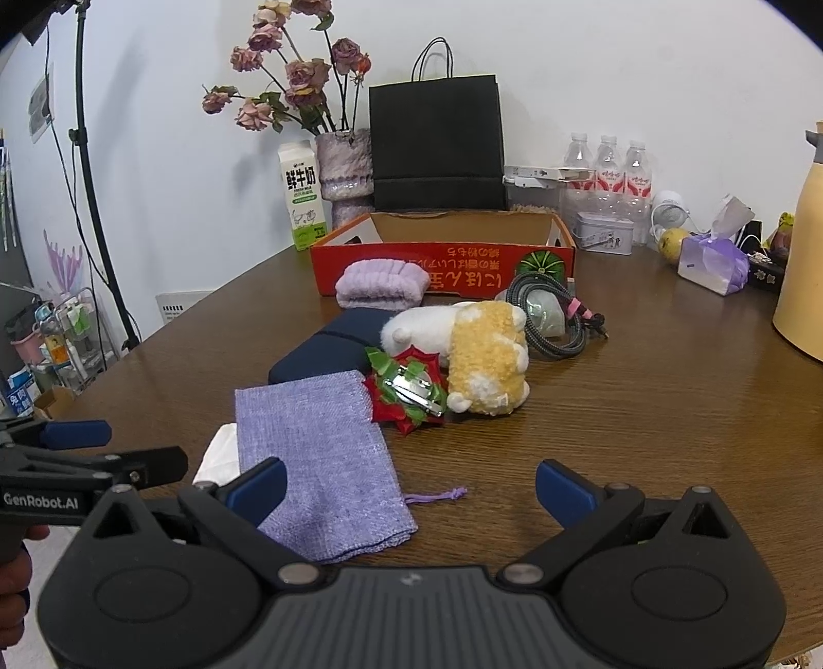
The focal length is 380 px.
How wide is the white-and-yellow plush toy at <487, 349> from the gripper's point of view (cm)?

Something like 5.6 cm.

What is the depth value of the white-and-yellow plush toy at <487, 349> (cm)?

It's about 25.4 cm away.

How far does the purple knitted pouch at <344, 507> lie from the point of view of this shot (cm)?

About 20.4 cm from the camera.

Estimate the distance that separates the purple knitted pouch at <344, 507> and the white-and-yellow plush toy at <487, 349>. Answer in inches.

My estimate is 5.4 in.

